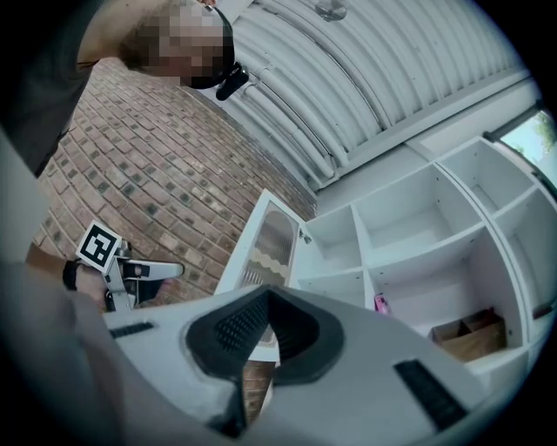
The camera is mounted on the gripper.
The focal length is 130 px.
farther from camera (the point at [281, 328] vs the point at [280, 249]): The point at [280, 249]
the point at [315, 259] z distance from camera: 68 cm
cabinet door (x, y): [268, 244]
